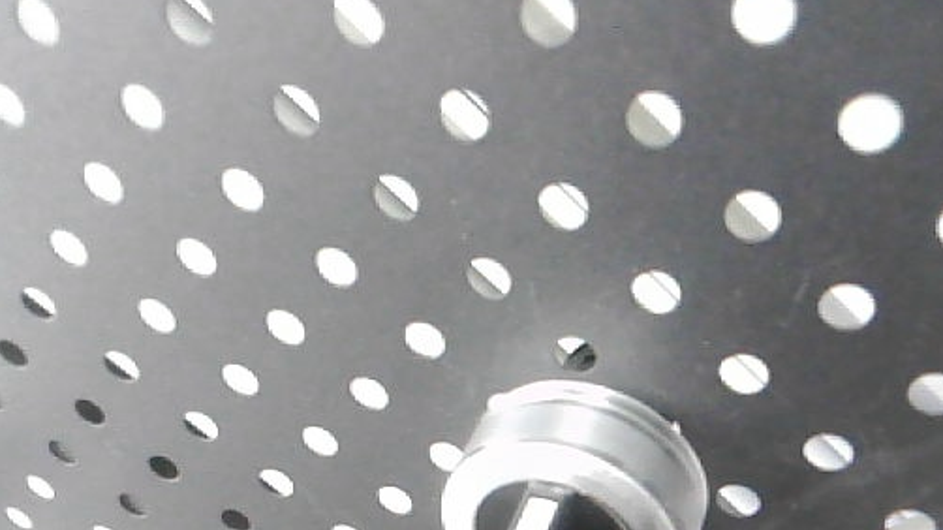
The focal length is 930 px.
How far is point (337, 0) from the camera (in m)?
0.124
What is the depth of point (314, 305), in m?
0.154
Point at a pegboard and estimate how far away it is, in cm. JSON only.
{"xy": [833, 228], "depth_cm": 12.2}
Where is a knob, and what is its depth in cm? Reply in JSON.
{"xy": [571, 453], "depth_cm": 12.7}
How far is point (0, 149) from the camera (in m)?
0.155
